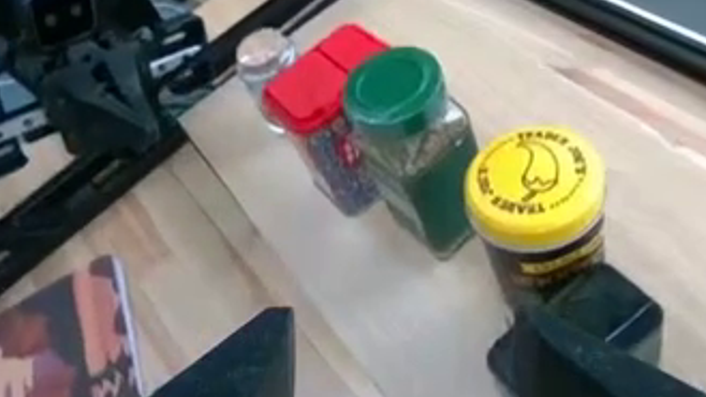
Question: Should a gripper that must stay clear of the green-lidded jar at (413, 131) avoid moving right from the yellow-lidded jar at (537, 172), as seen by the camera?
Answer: no

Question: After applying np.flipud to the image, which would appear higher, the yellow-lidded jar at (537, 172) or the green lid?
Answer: the yellow-lidded jar

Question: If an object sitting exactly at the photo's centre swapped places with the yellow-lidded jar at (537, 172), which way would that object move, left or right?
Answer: right

